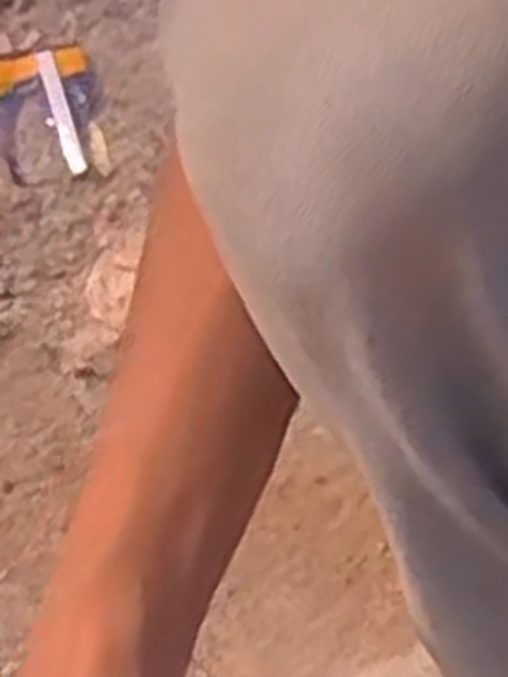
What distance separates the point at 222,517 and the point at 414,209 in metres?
0.147

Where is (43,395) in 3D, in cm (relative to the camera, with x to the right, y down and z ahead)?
(-11.2, 3.0, 66.9)

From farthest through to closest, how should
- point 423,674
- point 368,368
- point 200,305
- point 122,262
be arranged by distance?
point 122,262 → point 423,674 → point 200,305 → point 368,368

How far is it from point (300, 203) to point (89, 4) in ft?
2.153

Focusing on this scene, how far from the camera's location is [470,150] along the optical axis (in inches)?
8.37

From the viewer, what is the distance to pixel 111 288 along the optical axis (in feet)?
2.300

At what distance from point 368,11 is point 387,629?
1.398 ft

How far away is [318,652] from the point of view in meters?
0.588

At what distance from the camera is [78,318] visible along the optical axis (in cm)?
69.6

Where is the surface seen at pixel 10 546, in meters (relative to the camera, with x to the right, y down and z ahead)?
(-0.119, 0.102, 0.612)

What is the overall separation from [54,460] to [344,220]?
1.435ft

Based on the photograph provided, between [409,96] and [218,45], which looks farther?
[218,45]

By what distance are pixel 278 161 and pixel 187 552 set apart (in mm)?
135

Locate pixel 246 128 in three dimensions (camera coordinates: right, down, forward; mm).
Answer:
(-1, -38, 231)

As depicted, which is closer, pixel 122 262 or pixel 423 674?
pixel 423 674

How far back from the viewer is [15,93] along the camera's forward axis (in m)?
0.795

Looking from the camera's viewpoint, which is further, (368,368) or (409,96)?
(368,368)

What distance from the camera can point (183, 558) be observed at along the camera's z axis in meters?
0.329

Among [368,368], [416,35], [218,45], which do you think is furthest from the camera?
[368,368]

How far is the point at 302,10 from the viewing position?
0.216m

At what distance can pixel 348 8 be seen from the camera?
0.694ft

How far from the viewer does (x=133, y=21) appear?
0.848 meters

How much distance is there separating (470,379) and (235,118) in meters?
0.074
